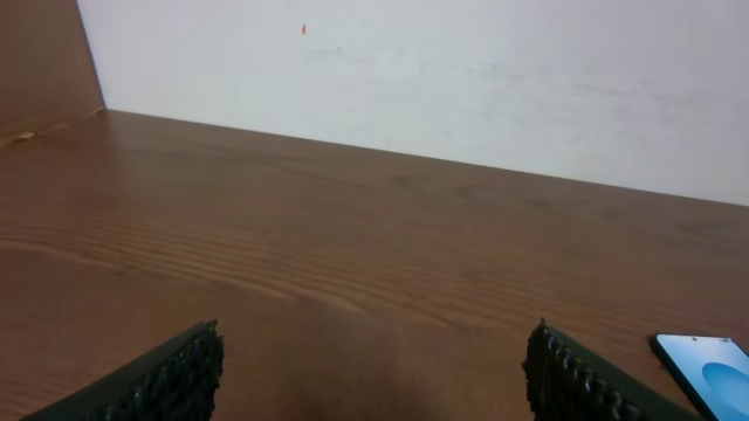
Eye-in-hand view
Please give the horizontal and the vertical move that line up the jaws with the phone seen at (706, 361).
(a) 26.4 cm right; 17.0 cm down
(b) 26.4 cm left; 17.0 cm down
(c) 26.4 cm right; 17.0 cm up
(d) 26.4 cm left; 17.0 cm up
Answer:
a
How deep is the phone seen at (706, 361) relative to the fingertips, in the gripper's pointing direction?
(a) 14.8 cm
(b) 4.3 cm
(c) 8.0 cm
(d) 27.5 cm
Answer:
a
